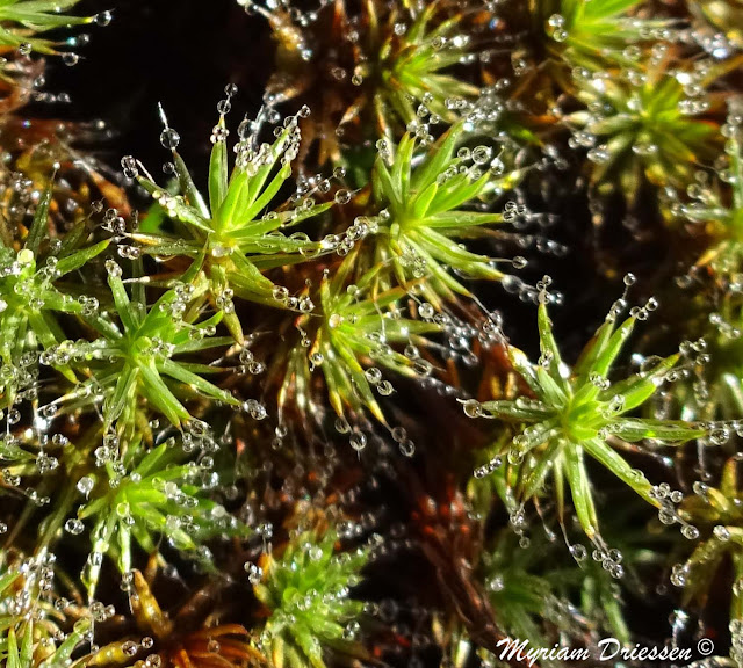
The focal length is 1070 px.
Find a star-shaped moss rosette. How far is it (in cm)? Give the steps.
Position in the image: (581, 420)
Opposite edges: (560, 520), (615, 311)
Size in the image = sqrt((615 - 560)**2 + (520 - 311)**2) = 216 px
True size ~ 1.1 cm
Depth = focal length * true size / size in the image = 1070 * 1.1 / 216 = 5.4 cm
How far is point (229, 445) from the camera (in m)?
0.056
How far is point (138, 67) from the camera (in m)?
0.057
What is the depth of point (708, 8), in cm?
6.0
